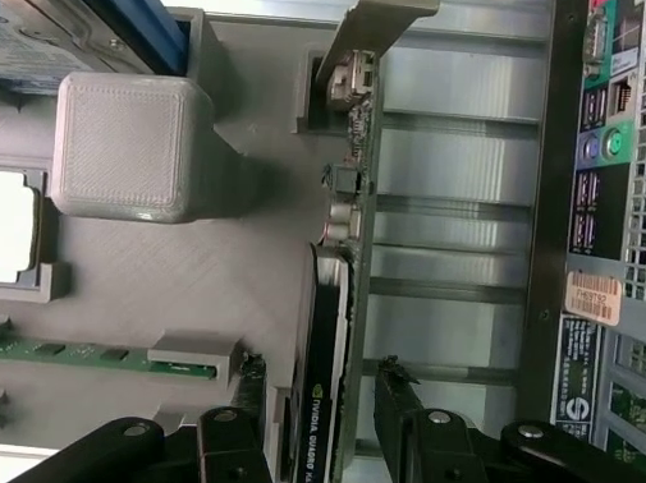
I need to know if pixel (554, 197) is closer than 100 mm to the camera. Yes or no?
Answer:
No
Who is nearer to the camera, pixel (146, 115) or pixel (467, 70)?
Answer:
Going with pixel (146, 115).
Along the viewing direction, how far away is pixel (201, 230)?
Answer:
236 mm, roughly.
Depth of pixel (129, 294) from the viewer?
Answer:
It's 236 mm away.
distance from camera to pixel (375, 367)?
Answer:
248 mm or so.
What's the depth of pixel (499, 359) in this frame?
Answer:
It's about 249 mm away.
